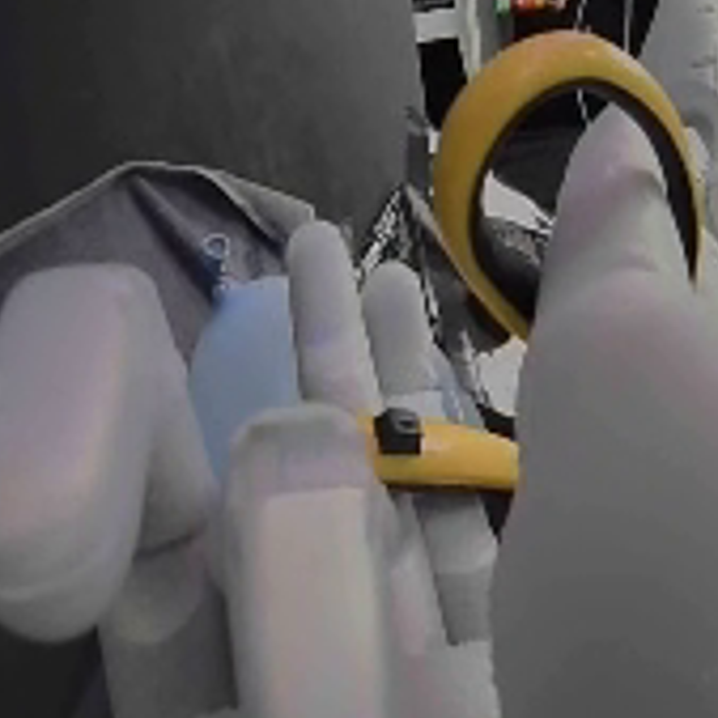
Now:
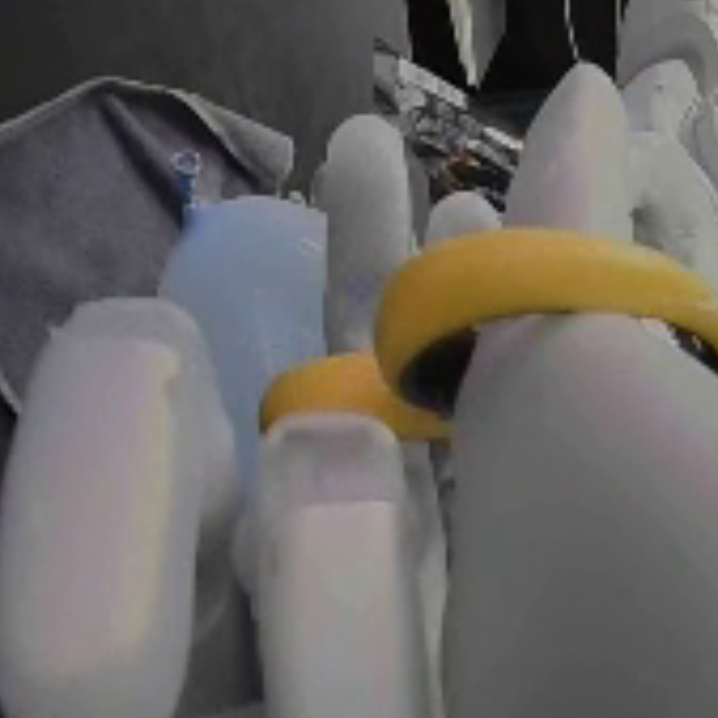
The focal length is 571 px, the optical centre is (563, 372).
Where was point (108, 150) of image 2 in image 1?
[139, 231]
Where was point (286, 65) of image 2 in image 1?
[306, 132]
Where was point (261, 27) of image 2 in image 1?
[281, 97]
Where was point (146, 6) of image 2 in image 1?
[171, 86]
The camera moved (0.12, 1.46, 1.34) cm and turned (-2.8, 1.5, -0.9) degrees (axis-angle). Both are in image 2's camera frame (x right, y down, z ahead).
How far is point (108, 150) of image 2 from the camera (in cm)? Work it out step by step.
In image 1: (139, 231)
Lens distortion: too large to triangulate
Depth ≈ 23.1 cm
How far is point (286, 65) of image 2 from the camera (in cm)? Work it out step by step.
In image 1: (306, 132)
Lens distortion: too large to triangulate
Depth ≈ 41.8 cm
